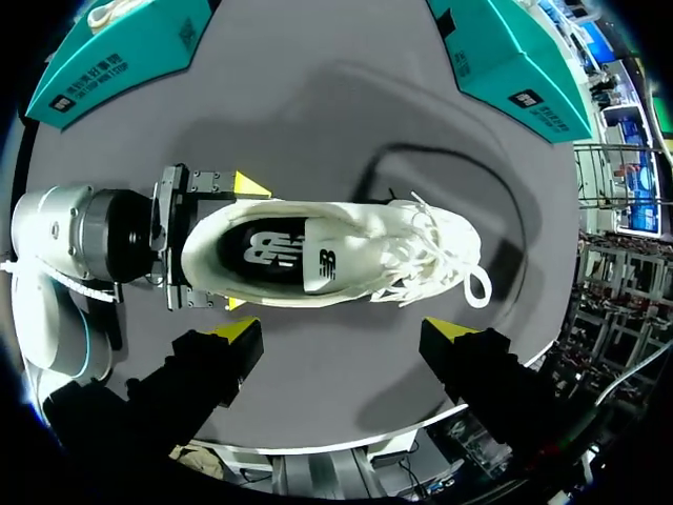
> does the surface at (343, 253) sit closer to the lens than the surface at (510, 156) does
(Y/N)
Y
> What's nearer the camera in this picture, the surface at (298, 163) or the surface at (434, 406)?
the surface at (298, 163)
> What's the camera depth reading for the surface at (276, 187)? Roughly is fine.
22 cm
